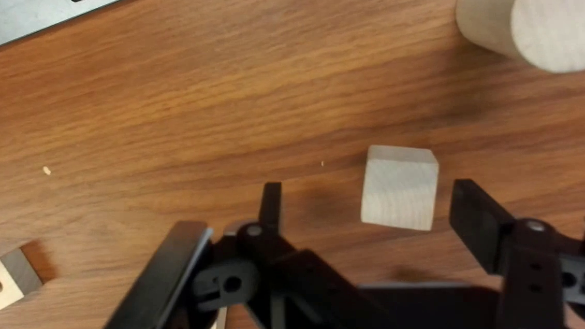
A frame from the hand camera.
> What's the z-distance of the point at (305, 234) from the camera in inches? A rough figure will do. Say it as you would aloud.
eight inches
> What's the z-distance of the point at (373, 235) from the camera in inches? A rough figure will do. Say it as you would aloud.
eight inches
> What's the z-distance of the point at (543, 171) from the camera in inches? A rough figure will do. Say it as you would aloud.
seven inches
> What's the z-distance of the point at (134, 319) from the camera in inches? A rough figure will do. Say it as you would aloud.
three inches
